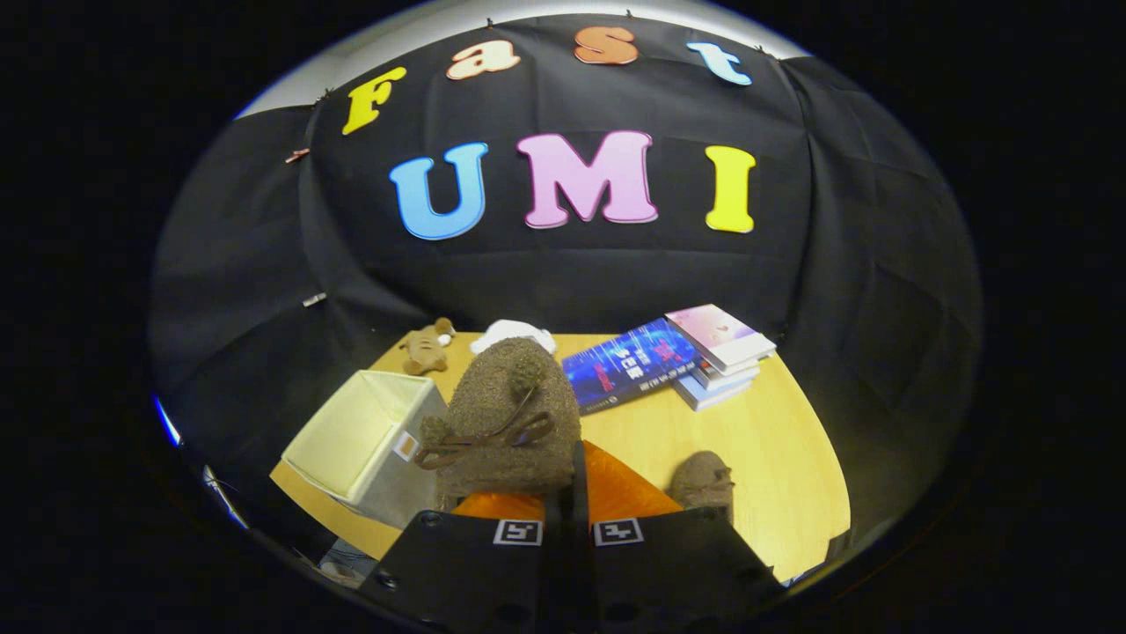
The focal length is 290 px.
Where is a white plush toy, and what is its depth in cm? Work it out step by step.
Location: (506, 328)
Endpoints: (481, 337), (551, 337)
Apparent size = 551 - 481 = 70 px
Physical size ≈ 16.3 cm
Depth = focal length * physical size / apparent size = 290 * 16.3 / 70 = 67.5 cm
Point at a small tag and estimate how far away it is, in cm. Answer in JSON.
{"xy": [408, 446], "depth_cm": 32.7}
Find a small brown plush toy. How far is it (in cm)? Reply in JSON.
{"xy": [424, 346], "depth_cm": 72.5}
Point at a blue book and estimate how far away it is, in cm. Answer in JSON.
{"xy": [647, 357], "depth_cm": 57.5}
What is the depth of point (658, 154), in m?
0.617
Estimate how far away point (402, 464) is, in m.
0.305
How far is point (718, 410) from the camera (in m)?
0.505
